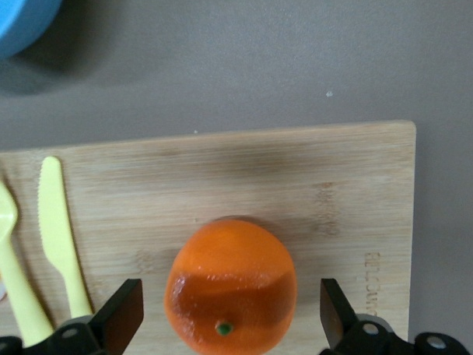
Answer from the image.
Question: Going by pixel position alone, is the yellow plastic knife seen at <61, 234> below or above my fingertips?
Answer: Above.

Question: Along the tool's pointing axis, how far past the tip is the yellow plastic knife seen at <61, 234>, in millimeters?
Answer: Around 35 mm.

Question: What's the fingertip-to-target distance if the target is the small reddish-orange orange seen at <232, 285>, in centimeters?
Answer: Around 1.5 cm.

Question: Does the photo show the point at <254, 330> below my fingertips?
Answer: Yes.

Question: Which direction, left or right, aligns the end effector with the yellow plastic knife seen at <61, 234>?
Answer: Left.

